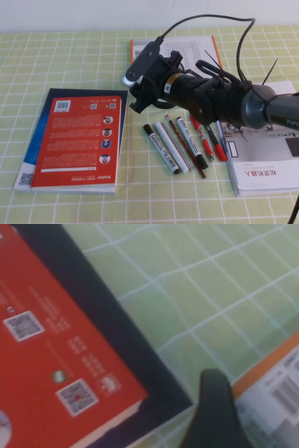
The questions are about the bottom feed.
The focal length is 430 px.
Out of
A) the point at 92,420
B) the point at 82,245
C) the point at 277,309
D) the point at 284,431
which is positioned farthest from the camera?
the point at 277,309

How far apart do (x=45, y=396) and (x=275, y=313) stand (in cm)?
21.0

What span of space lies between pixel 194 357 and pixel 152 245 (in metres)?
0.101

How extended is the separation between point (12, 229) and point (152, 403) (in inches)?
5.52

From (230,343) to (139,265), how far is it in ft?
0.289

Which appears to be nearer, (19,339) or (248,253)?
(19,339)

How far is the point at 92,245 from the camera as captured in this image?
1.021ft

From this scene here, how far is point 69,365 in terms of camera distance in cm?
22.7

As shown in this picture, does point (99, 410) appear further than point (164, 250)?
No

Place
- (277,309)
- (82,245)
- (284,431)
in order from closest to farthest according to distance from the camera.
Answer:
(284,431) → (82,245) → (277,309)

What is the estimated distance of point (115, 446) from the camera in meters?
0.226

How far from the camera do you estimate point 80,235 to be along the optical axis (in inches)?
12.29

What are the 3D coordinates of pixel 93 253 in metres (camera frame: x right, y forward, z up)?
(-0.040, 0.306, 0.059)

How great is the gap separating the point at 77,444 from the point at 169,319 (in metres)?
0.123

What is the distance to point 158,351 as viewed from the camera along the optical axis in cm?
28.0

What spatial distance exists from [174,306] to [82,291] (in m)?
0.073

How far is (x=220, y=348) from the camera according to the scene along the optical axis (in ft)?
0.997

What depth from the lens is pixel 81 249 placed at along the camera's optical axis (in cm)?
30.5

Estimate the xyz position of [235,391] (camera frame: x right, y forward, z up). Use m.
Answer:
(0.055, 0.280, -0.036)

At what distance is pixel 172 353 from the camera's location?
0.285 meters

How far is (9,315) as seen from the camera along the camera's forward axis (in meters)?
0.230

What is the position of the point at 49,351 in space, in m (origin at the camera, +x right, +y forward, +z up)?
(-0.052, 0.226, -0.008)

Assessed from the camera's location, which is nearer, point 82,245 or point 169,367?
point 169,367
